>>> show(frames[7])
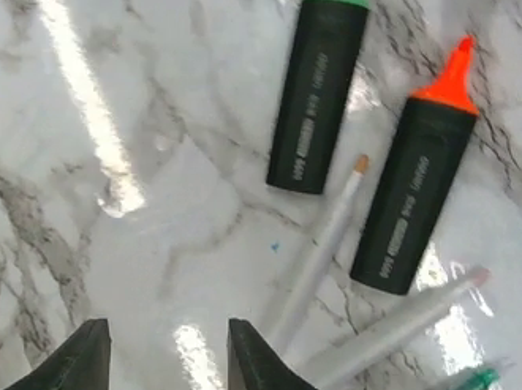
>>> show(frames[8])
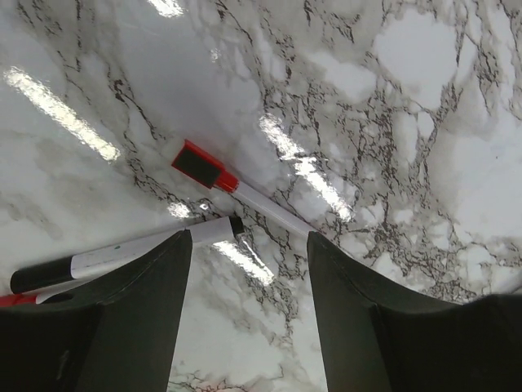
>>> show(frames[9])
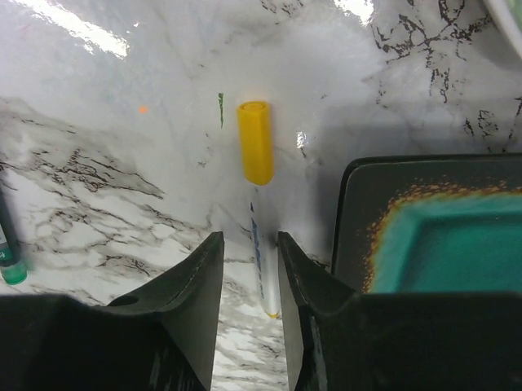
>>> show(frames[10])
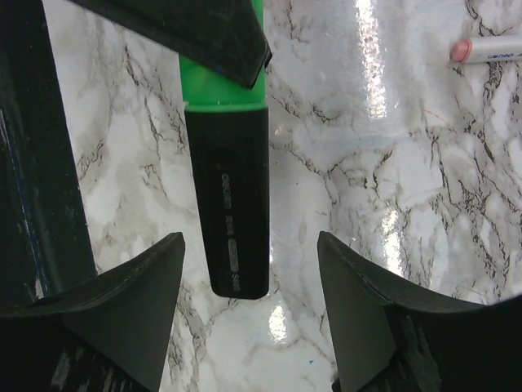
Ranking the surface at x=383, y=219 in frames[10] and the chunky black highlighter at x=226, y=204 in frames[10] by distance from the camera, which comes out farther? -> The surface at x=383, y=219 in frames[10].
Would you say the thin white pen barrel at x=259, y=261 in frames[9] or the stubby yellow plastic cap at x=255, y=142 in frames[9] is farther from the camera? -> The thin white pen barrel.
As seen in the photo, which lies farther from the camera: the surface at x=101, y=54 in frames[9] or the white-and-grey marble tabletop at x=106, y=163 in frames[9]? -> The white-and-grey marble tabletop at x=106, y=163 in frames[9].
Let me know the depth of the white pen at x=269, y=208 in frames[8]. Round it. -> 7 inches.
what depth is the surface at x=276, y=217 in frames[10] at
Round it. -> 9 inches.
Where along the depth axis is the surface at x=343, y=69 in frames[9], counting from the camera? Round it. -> 4 inches.
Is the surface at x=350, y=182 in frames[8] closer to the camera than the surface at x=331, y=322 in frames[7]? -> Yes.
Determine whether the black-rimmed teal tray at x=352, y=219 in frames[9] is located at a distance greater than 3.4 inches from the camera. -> Yes.
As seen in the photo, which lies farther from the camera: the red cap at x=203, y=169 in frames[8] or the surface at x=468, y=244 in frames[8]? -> The surface at x=468, y=244 in frames[8].
